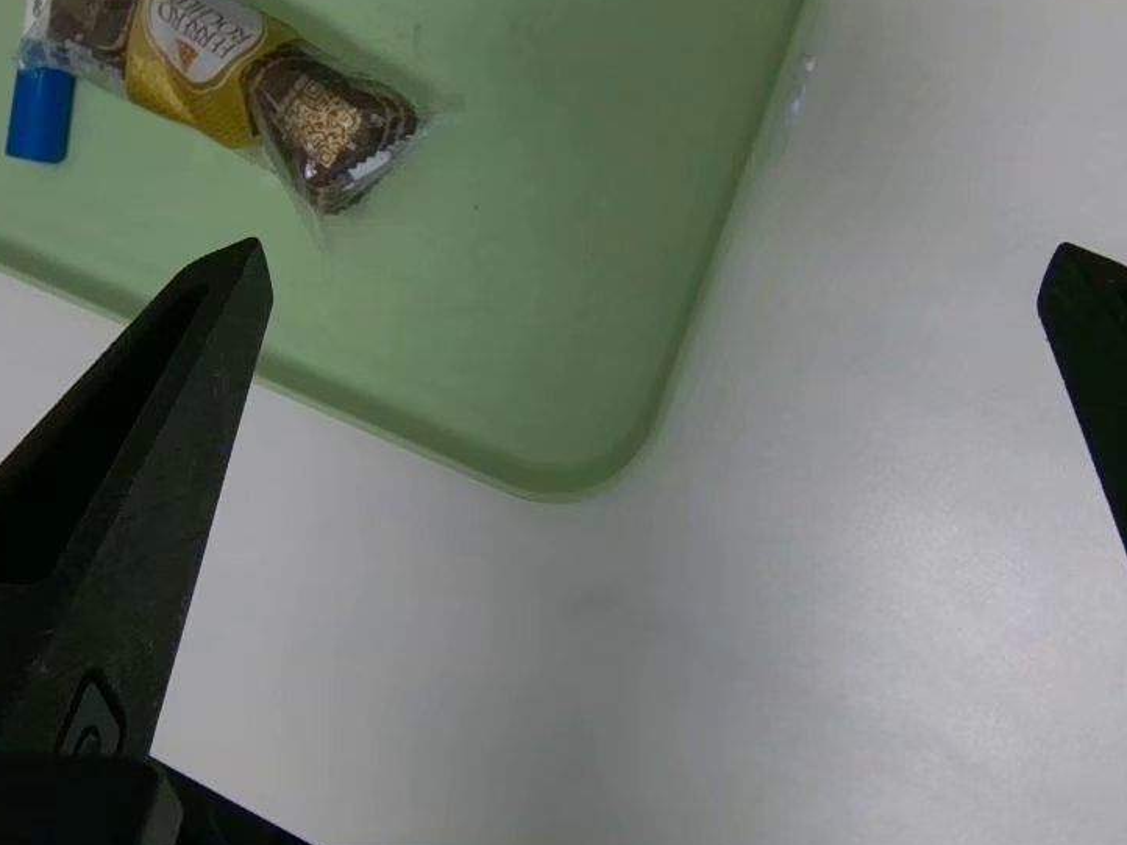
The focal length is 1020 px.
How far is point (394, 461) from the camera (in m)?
0.312
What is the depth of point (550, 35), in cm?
29.0
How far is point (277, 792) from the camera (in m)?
0.330
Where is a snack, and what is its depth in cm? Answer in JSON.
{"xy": [142, 32], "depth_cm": 28.4}
